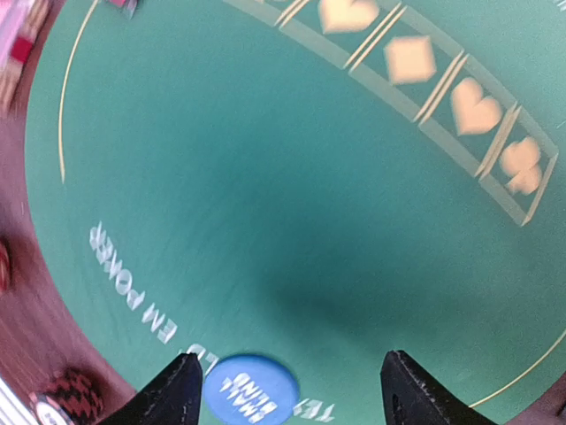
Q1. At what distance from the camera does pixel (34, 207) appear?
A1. About 14.2 centimeters.

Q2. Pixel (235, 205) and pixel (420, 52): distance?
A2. About 13.1 centimeters.

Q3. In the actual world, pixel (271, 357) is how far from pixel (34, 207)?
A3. About 16.9 centimeters.

